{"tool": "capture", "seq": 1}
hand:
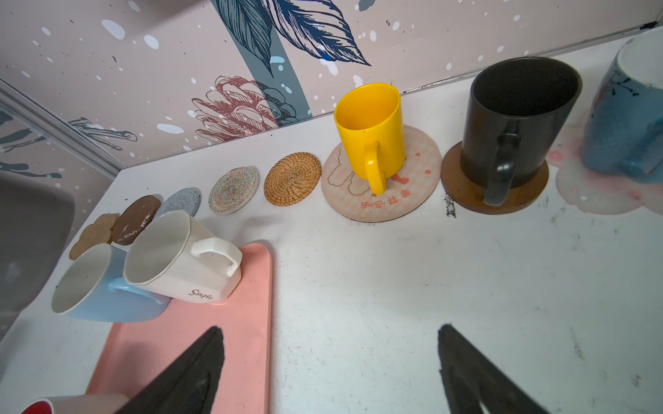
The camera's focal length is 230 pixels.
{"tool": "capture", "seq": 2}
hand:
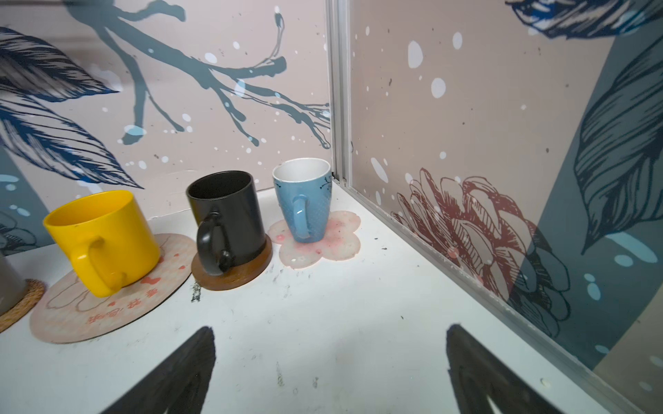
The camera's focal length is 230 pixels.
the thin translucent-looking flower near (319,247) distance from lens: 0.35 metres.
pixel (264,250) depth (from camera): 0.33 metres.
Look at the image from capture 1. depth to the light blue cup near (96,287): 0.26 metres.
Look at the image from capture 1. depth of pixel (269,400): 0.24 metres.
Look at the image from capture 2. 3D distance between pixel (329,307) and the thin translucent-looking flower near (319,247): 0.10 metres.
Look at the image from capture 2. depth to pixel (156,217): 0.46 metres.
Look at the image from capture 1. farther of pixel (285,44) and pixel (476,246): Pixel (285,44).
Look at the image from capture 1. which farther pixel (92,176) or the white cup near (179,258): Pixel (92,176).
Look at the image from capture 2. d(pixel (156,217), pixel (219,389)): 0.38 metres.
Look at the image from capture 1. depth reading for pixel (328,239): 0.32 metres.
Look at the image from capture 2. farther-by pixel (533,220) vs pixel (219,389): 0.05 metres.
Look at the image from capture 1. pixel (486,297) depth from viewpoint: 0.23 metres.
